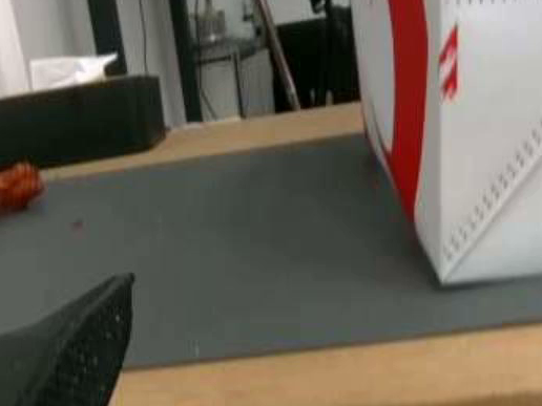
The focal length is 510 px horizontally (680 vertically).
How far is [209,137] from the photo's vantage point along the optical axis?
0.723m

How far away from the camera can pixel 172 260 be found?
33.4 centimetres

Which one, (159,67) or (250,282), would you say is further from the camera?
(159,67)

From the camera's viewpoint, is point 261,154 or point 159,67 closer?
point 261,154

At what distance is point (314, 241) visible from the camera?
0.316m

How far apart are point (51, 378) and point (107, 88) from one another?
2.156 feet

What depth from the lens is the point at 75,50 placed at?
102.2 cm

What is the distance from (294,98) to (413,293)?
248.8 centimetres

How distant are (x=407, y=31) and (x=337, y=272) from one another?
99mm

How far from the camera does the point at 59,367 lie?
89 millimetres

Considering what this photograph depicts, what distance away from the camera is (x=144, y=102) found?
0.725 metres

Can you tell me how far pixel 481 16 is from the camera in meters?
0.208

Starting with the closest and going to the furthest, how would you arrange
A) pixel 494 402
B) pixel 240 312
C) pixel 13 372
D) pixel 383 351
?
pixel 13 372 → pixel 494 402 → pixel 383 351 → pixel 240 312

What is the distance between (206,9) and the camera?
204.0 cm

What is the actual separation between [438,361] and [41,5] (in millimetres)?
930

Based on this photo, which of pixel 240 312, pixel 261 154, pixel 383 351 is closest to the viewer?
pixel 383 351

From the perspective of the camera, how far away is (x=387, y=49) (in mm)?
294

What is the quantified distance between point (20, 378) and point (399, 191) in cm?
24.1

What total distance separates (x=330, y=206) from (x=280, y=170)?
0.430 ft

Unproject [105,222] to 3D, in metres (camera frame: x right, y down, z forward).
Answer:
(-0.138, 0.014, 0.434)

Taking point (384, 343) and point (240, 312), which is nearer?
point (384, 343)

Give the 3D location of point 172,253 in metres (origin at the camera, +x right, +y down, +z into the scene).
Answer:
(-0.065, 0.026, 0.346)

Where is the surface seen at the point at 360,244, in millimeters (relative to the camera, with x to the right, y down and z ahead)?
(54, 19, 300)
